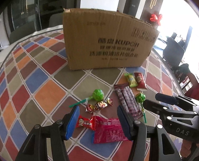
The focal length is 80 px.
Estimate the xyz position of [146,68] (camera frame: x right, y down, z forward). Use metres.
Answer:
(0.183, -0.051, 0.272)

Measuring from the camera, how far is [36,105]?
14.2 cm

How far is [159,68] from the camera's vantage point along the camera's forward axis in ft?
0.960

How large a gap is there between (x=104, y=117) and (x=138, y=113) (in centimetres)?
7.8

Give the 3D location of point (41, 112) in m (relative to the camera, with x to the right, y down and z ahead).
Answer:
(-0.130, 0.069, 0.136)

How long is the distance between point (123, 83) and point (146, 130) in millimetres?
155

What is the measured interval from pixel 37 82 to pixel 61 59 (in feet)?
0.352

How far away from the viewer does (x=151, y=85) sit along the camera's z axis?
0.738 feet

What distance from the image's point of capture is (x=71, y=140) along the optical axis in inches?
4.60

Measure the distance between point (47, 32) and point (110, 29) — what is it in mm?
518

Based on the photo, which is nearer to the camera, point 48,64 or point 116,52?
point 116,52

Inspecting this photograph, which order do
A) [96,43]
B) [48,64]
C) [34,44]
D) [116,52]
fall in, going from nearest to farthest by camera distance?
[96,43] < [116,52] < [48,64] < [34,44]

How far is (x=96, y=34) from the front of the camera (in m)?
0.136

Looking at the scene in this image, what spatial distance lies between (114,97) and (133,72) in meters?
0.115

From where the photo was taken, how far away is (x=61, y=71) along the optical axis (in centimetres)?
20.8

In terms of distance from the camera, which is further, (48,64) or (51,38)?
(51,38)

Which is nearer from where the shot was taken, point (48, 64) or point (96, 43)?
point (96, 43)

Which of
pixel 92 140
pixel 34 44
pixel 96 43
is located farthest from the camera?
pixel 34 44

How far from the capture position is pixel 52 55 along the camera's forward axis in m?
0.245

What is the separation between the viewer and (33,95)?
6.06 inches

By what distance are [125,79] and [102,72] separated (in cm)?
6.7

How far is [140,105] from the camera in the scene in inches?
7.09

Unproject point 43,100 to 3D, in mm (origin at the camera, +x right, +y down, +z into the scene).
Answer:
(-131, 44, 154)
